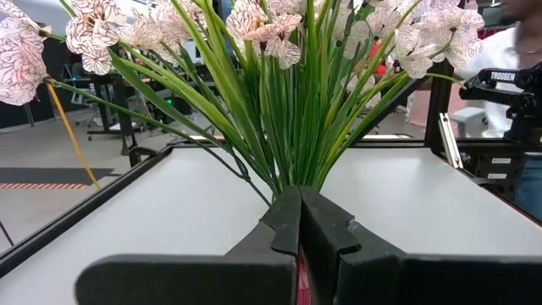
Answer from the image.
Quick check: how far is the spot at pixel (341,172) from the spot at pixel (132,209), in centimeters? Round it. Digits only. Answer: 43
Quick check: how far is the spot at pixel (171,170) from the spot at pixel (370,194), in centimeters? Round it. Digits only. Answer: 46
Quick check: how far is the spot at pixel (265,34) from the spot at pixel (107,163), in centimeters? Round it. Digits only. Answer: 385
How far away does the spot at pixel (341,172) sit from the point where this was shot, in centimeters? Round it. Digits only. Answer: 62
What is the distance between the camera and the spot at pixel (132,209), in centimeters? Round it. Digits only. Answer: 49
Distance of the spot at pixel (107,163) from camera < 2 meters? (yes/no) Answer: No
